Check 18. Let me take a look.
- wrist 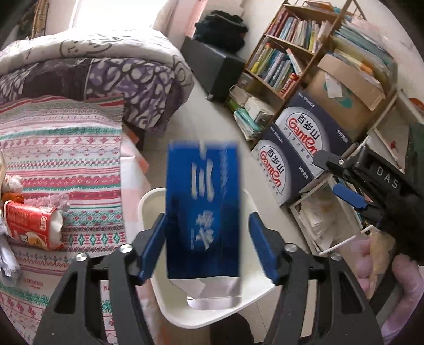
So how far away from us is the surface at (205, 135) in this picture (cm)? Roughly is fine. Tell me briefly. About 88cm from the camera.
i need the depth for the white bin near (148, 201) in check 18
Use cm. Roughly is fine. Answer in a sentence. I'd estimate 24cm.
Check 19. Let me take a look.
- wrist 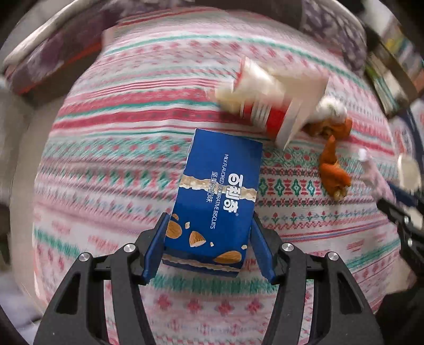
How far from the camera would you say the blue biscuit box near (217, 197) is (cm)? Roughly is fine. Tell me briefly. Looks like 10cm.
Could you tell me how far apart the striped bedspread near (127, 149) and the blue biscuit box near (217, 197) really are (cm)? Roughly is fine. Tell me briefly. approx 10cm
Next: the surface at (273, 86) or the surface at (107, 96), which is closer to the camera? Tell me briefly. Looks like the surface at (273, 86).
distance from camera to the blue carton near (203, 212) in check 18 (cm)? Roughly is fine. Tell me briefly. Approximately 11cm.
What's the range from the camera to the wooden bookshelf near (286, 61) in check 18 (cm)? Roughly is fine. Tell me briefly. Close to 69cm.
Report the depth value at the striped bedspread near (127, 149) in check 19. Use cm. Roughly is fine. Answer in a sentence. I'd say 15cm.
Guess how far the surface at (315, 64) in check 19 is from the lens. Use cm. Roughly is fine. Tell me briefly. 18cm or so.
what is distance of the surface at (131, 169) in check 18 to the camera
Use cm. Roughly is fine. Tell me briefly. Somewhere near 26cm.
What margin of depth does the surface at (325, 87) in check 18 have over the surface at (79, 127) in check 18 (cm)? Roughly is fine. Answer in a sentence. The surface at (325, 87) in check 18 is 25cm farther back.
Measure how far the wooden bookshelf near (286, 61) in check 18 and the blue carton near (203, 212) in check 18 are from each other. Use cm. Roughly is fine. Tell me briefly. Just about 101cm.
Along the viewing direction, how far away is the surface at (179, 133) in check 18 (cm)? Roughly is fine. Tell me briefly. Around 80cm.
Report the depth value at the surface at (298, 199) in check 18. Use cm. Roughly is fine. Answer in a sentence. Its depth is about 72cm.
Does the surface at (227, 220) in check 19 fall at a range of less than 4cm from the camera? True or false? False
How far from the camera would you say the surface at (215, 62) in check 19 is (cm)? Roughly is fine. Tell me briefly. Around 17cm.
